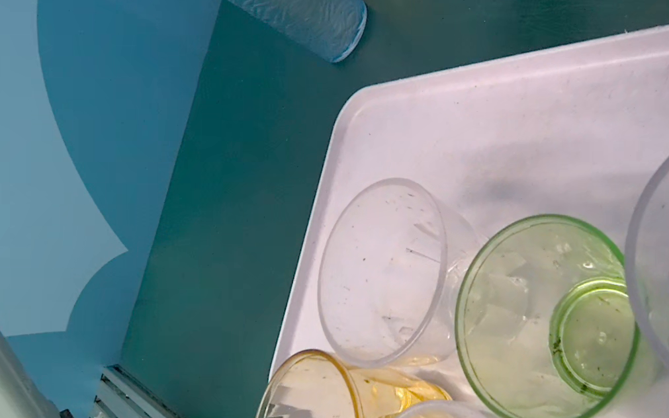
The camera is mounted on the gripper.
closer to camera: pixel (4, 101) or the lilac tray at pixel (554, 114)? I'd say the lilac tray at pixel (554, 114).
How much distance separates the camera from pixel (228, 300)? About 51.5 cm from the camera.
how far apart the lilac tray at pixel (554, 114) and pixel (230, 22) Around 61.7 cm, point to point.
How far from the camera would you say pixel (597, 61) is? It's 23.9 cm away.
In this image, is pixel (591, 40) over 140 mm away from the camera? yep
